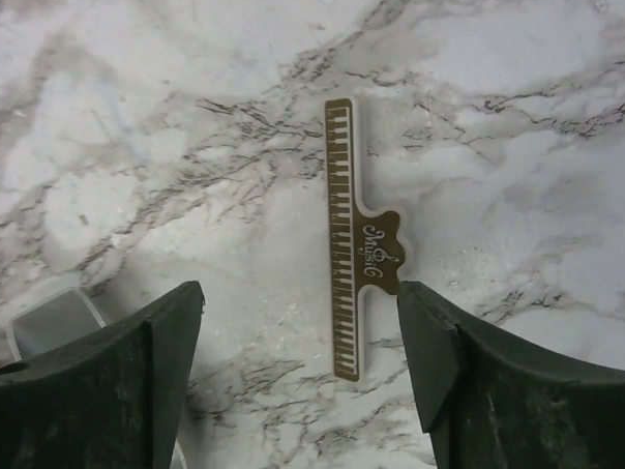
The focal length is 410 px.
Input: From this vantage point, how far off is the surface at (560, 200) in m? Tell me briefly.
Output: 0.195 meters or so.
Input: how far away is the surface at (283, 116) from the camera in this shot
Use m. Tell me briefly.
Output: I'd say 0.211 meters.
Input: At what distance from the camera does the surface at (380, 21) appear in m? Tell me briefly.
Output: I'd estimate 0.196 meters.
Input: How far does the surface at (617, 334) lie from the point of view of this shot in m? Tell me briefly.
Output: Estimated at 0.201 meters.
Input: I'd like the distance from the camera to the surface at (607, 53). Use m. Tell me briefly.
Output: About 0.182 meters from the camera.
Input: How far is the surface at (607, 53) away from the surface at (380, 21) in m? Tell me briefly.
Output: About 0.104 meters, straight-line.
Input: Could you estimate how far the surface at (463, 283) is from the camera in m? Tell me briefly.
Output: It's roughly 0.210 meters from the lens.
